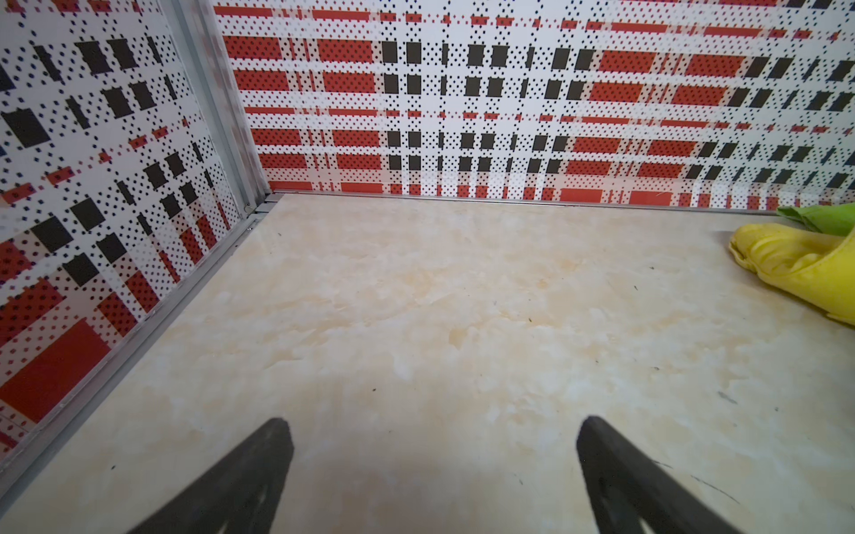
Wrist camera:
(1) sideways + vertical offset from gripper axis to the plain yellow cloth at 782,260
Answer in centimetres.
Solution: 35.7 cm to the right, 4.5 cm down
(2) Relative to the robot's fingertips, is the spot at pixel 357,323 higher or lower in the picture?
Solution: higher
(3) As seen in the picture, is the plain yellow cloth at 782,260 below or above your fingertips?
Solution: above
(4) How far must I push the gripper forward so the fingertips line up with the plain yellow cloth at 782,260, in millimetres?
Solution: 207 mm
